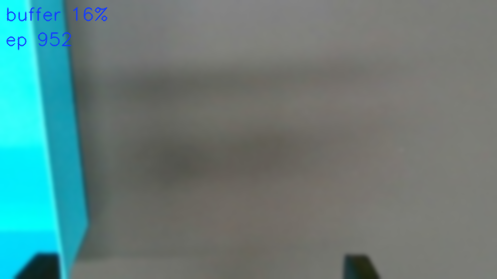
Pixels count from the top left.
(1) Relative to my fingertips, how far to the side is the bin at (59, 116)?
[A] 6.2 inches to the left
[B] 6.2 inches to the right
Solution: A
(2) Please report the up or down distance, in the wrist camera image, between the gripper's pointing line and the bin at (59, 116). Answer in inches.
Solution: 0.2 inches up
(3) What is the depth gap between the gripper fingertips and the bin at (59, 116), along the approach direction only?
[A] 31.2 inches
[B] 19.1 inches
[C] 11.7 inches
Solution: C
